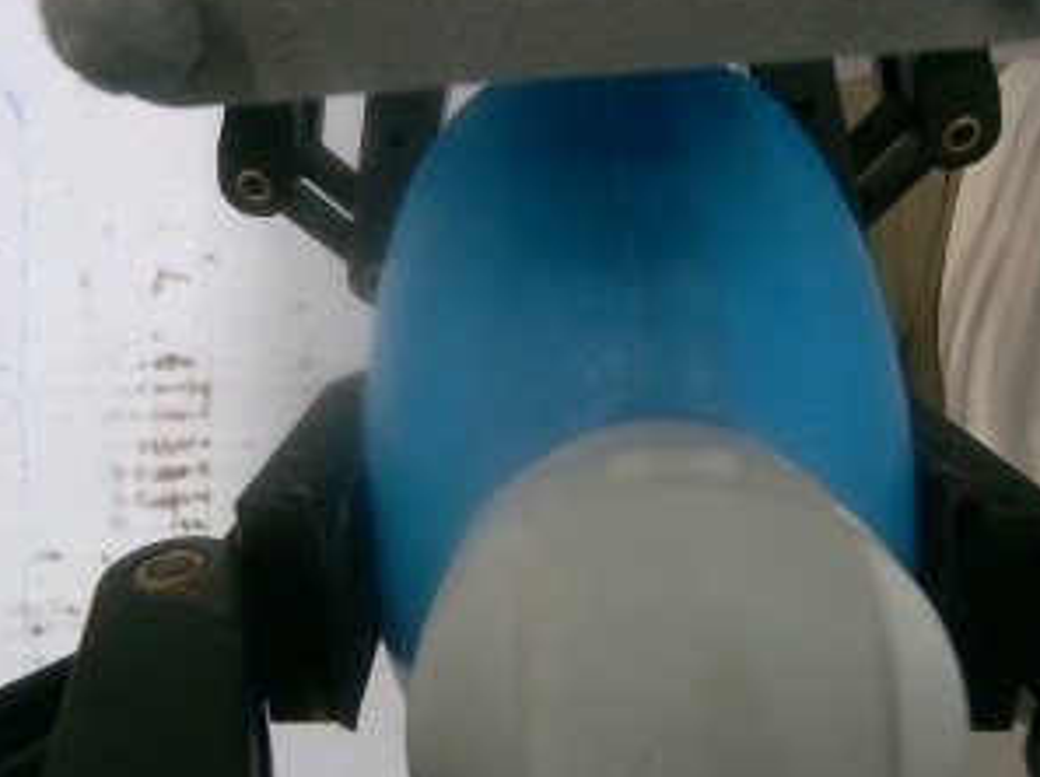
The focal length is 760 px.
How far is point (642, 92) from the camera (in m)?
0.08
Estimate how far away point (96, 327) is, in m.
0.30
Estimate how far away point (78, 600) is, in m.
0.31
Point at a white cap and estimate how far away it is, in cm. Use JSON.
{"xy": [688, 628], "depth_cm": 5.2}
